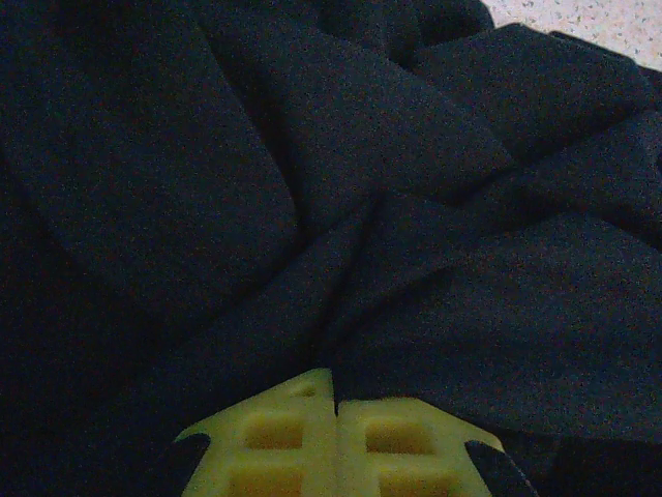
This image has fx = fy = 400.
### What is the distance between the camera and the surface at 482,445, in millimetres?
roughly 61 millimetres

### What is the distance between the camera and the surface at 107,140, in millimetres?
roughly 98 millimetres

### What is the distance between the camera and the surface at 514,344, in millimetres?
roughly 84 millimetres

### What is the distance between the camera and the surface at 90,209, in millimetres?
roughly 97 millimetres

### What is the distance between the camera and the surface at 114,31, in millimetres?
roughly 101 millimetres

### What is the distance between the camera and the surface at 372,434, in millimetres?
roughly 70 millimetres

